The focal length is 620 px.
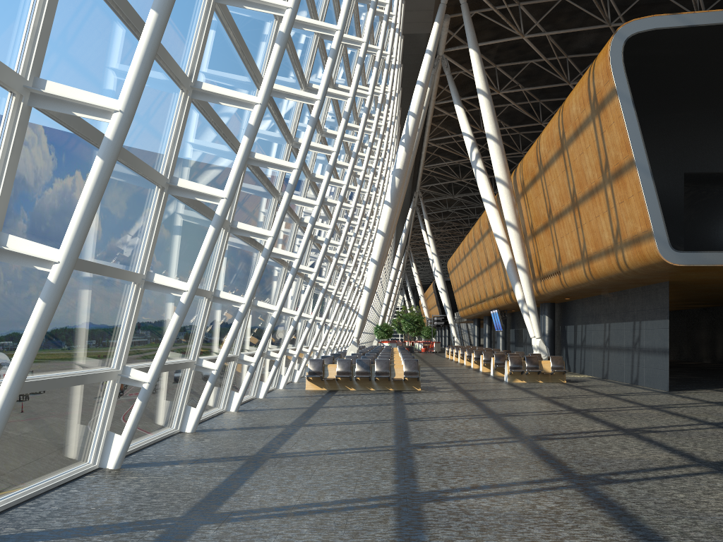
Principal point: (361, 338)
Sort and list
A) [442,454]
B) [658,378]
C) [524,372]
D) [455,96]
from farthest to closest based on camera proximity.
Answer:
1. [455,96]
2. [524,372]
3. [658,378]
4. [442,454]

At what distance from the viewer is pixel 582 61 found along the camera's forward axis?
36849 mm

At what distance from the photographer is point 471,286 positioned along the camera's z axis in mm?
42543

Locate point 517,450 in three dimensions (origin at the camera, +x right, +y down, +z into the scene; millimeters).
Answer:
(2068, 1483, 8233)

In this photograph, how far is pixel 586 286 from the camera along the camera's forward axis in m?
19.5

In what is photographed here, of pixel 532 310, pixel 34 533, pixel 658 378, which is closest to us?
pixel 34 533

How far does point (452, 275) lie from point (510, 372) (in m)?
32.2

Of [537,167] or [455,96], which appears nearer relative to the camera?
[537,167]

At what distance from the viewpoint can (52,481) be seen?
247 inches

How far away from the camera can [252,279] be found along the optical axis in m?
9.71

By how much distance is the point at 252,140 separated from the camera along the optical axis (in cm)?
700

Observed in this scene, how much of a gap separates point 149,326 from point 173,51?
10.5 ft

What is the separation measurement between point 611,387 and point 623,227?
5425 mm

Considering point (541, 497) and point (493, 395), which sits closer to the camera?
point (541, 497)

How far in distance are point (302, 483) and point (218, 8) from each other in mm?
5574

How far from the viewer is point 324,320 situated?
67.3ft

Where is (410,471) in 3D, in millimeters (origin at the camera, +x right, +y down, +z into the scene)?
(547, 1486, 6939)

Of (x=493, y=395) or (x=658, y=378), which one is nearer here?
(x=493, y=395)

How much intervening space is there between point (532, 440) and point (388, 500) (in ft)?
13.0

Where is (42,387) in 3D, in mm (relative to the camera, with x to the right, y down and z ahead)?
(-2829, 430, 5512)

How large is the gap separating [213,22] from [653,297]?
1503 cm

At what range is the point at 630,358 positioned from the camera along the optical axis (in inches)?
781

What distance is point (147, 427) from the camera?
860 cm
